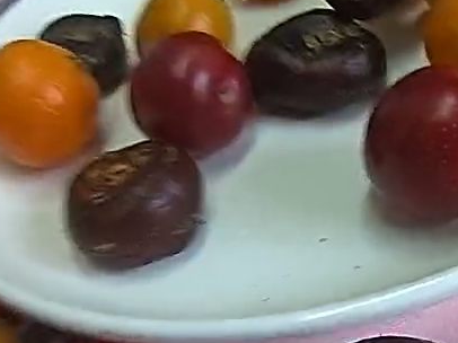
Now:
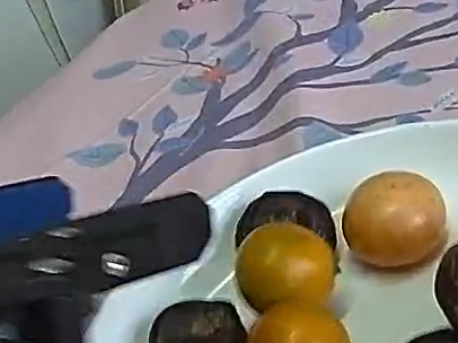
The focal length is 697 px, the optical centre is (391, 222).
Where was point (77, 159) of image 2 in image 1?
out of view
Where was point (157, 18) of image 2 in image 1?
out of view
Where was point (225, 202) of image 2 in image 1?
out of view
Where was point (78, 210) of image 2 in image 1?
out of view
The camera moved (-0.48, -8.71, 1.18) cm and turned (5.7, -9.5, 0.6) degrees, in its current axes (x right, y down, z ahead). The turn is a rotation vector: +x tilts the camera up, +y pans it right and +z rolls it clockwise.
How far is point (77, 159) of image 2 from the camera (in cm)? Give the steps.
Match in image 1: out of view, so can't triangulate
Depth by eye ≈ 43.9 cm
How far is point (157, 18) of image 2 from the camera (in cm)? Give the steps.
Match in image 1: out of view, so can't triangulate
Depth by eye ≈ 63.0 cm
